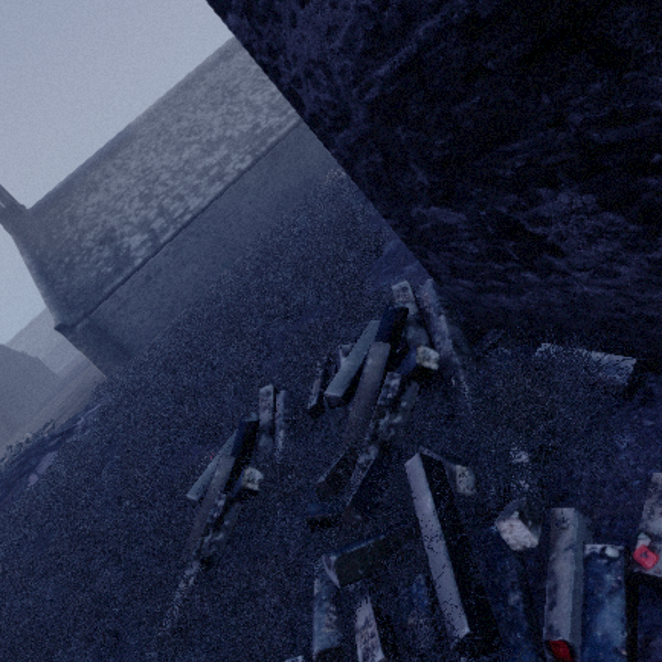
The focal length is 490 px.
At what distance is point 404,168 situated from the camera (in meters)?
3.37

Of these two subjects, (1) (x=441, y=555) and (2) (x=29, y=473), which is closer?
(1) (x=441, y=555)

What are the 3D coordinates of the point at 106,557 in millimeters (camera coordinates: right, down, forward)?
(-2806, 2765, 6072)

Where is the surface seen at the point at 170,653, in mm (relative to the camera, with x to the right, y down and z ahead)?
(-1235, 2399, 3825)

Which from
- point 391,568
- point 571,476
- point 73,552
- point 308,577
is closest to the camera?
point 391,568

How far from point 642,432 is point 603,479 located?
1.53ft

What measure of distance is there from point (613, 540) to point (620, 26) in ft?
7.73

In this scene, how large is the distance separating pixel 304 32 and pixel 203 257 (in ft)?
66.0

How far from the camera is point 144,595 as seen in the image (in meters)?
4.35

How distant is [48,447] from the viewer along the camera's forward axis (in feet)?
49.3

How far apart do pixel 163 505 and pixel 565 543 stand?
4368 millimetres

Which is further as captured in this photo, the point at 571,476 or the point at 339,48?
the point at 571,476

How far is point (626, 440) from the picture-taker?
3084 millimetres

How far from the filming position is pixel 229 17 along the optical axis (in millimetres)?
3468

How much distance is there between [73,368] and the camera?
156 ft

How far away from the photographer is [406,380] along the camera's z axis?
12.9 feet

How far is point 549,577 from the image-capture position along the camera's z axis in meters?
2.69

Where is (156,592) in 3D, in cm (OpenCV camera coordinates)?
(-158, 230, 445)

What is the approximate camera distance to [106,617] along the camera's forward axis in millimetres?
4896

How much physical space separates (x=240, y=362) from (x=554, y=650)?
631cm

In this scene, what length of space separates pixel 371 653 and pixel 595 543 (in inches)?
49.7

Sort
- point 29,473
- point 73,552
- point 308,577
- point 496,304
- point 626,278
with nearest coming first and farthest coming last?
point 626,278 → point 308,577 → point 496,304 → point 73,552 → point 29,473
